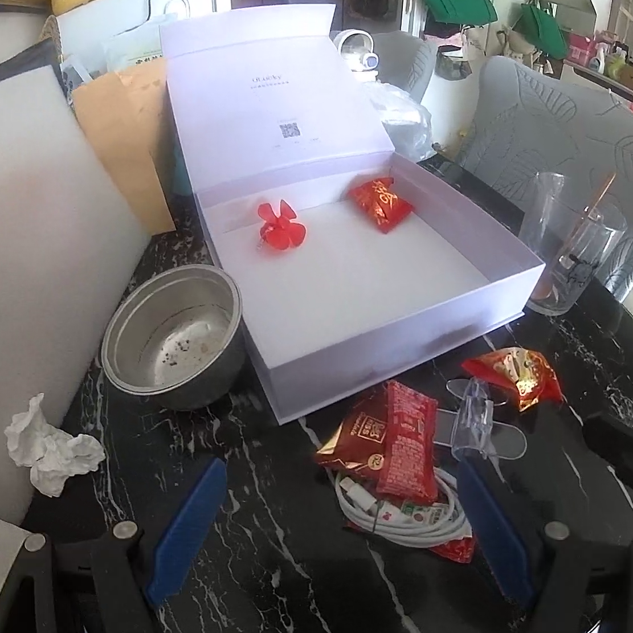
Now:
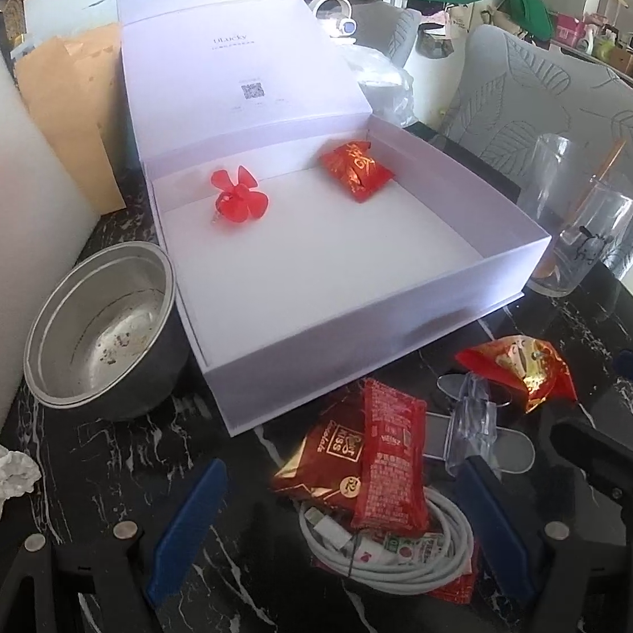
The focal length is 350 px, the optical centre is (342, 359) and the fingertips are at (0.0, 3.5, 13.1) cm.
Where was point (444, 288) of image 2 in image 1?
[456, 307]
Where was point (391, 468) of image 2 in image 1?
[408, 448]
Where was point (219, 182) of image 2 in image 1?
[264, 213]
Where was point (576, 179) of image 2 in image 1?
[568, 213]
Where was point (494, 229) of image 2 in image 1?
[498, 257]
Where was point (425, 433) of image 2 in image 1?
[436, 425]
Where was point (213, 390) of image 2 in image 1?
[265, 387]
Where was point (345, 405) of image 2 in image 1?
[372, 402]
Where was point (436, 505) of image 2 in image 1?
[443, 481]
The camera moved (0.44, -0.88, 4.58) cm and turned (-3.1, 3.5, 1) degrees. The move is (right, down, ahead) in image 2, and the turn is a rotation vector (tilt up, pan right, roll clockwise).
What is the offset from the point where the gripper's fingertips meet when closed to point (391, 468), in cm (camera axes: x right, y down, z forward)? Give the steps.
Match in image 1: (408, 448)
Lens distortion: small
With the camera's turn undone = (408, 448) rotated by (3.1, -3.5, -1) degrees = (387, 426)
Disparity in y = 426 - 468 = -42 px
Pixels from centre = 426 - 359 = 67 px
Depth = (focal length * move down - pixels from centre * move ahead) / disparity = (350 * (-0.88) - 67 * 4.58) / (-42) = (-308 - 306.86) / (-42) = -614.86 / (-42) = 14.6 cm
Right of the camera: about 2.1 cm
Down from the camera: about 4.7 cm
From the fingertips = (right, down, depth) - fingertips = (2.1, 4.7, 14.6) - (0.0, 3.5, 13.1) = (2.1, 1.2, 1.5) cm
Between the fingers? maybe
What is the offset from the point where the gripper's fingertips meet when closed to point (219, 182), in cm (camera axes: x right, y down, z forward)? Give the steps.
Match in image 1: (264, 213)
Lens distortion: too large to triangulate
Depth: about 22.6 cm
Right of the camera: about -9.2 cm
Down from the camera: about -13.3 cm
From the fingertips = (right, down, depth) - fingertips = (-9.2, -13.3, 22.6) - (0.0, 3.5, 13.1) = (-9.2, -16.8, 9.5) cm
Between the fingers? no
